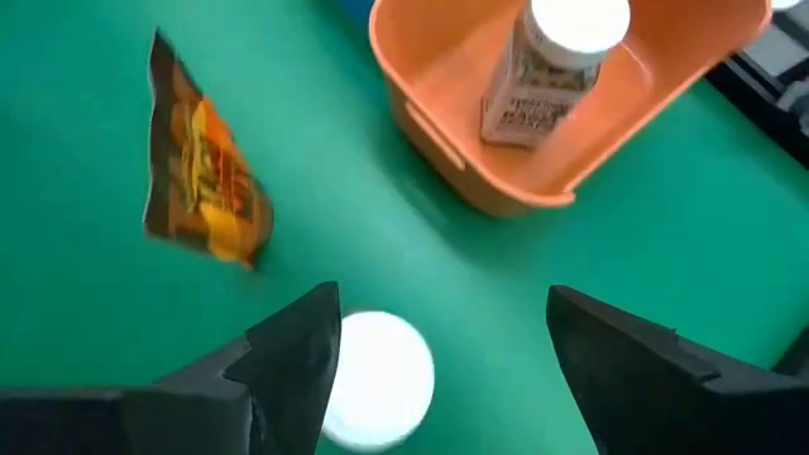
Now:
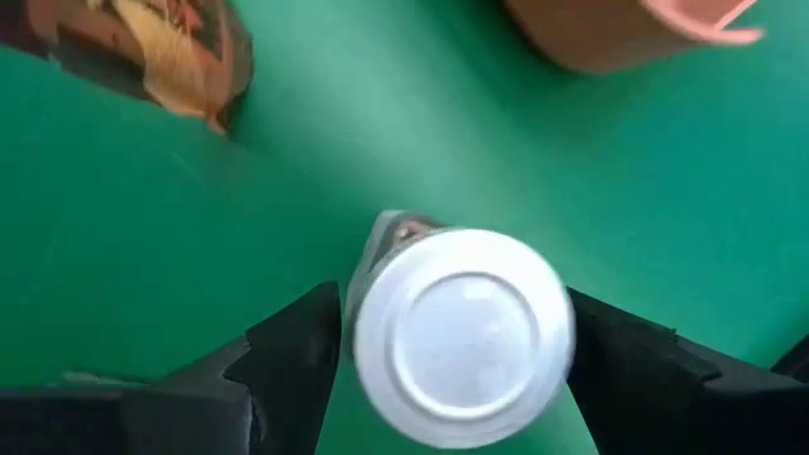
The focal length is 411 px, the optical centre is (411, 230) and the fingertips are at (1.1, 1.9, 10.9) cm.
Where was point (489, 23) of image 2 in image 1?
[434, 187]
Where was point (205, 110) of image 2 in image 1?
[239, 256]
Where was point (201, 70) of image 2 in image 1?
[239, 233]
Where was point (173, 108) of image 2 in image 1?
[221, 259]
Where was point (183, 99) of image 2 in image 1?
[228, 250]
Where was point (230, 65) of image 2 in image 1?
[258, 225]
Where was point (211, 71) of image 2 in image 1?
[245, 232]
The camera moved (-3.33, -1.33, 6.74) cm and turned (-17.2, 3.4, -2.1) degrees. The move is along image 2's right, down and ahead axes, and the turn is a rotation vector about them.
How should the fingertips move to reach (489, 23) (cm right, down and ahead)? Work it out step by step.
Same point in image 1: (434, 187)
Lens distortion: small
Without the rotation = (434, 187) rotated by (17.2, -3.4, 2.1) degrees = (414, 55)
Parallax in x = 414 − 489 = -75 px
Pixels from centre = 414 − 411 = 3 px
Depth = (focal length × move right − pixels from centre × move ahead) / parallax = (411 × (-3.33) − 3 × 6.74) / (-75) = (-1368.63 − 20.22) / (-75) = -1388.85 / (-75) = 18.5 cm
Right of the camera = (x − centre x) × depth / focal length = (489 − 411) × 18.5 / 411 = 3.5 cm
Down from the camera = (y − centre y) × depth / focal length = (23 − 230) × 18.5 / 411 = -9.3 cm
From the fingertips = (right, down, depth) − fingertips = (3.5, -9.3, 18.5) − (1.1, 1.9, 10.9) = (2.4, -11.2, 7.6) cm
Would the fingertips close on that exact spot? no
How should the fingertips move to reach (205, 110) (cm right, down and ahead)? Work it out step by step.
Same point in image 1: (239, 256)
Lens distortion: small, but the point shifts too little to triangulate reliably
Estimated depth ≈ 14.3 cm
Right of the camera = (x − centre x) × depth / focal length = (205 − 411) × 14.3 / 411 = -7.2 cm
Down from the camera = (y − centre y) × depth / focal length = (110 − 230) × 14.3 / 411 = -4.2 cm
From the fingertips = (right, down, depth) − fingertips = (-7.2, -4.2, 14.3) − (1.1, 1.9, 10.9) = (-8.3, -6.1, 3.4) cm
Would the fingertips close on that exact spot? no
